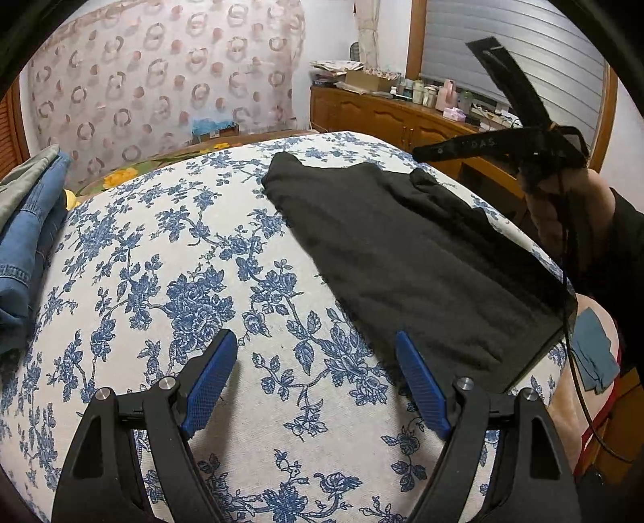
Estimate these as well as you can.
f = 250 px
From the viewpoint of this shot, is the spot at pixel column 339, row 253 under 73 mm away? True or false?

false

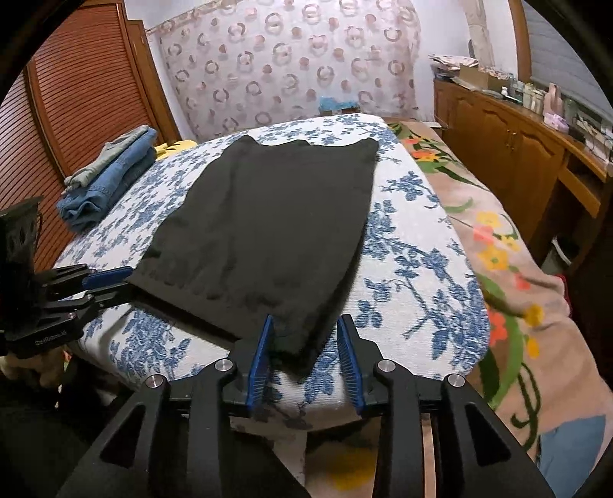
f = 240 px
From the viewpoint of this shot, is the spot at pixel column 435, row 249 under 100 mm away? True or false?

false

